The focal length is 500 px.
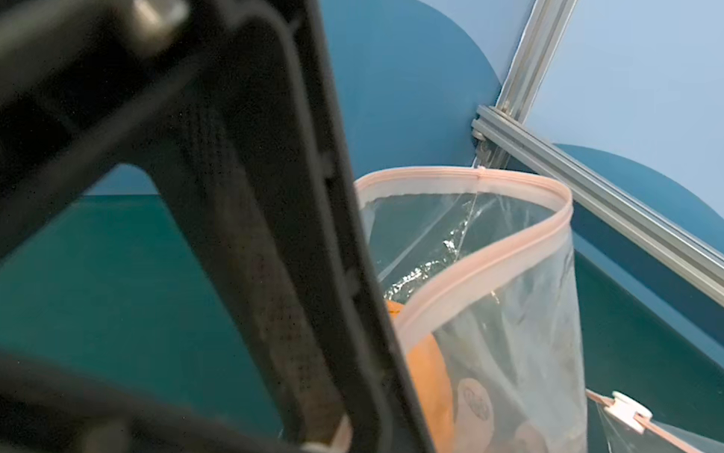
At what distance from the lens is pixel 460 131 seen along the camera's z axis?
70.4 centimetres

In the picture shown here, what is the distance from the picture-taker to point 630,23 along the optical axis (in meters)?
0.602

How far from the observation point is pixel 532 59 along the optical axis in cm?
68.1

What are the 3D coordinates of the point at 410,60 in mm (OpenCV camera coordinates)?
(56, -180, 606)

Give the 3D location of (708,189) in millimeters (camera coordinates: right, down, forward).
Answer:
(354, -33, 530)

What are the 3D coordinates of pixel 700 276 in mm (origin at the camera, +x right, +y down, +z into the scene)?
(328, 47, 498)

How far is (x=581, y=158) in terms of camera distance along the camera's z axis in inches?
25.49

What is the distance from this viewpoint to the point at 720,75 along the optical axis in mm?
525

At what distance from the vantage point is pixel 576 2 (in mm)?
658

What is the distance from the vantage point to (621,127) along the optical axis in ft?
1.988

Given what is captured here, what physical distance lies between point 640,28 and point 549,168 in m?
0.170

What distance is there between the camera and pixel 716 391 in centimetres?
46.8

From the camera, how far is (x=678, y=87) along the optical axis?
0.557 m
